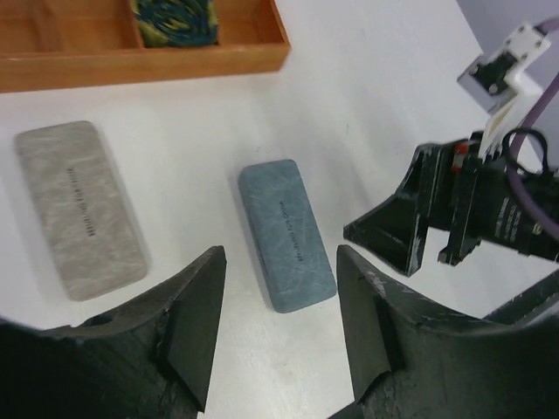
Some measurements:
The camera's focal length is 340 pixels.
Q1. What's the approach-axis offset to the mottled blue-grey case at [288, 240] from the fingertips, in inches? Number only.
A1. 4.8

